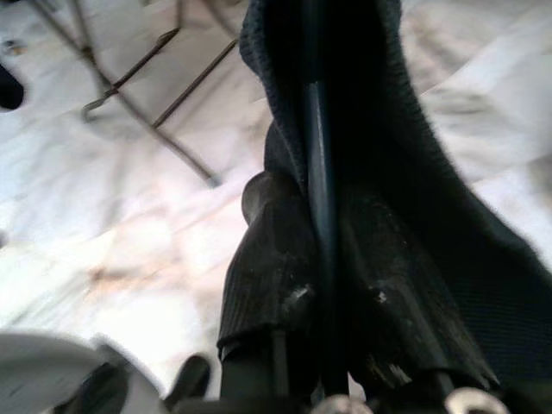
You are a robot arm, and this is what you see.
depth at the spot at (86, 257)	949 millimetres
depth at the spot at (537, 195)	805 millimetres
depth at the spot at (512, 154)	862 millimetres
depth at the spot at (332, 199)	68 millimetres
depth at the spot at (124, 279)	880 millimetres
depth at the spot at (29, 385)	307 millimetres
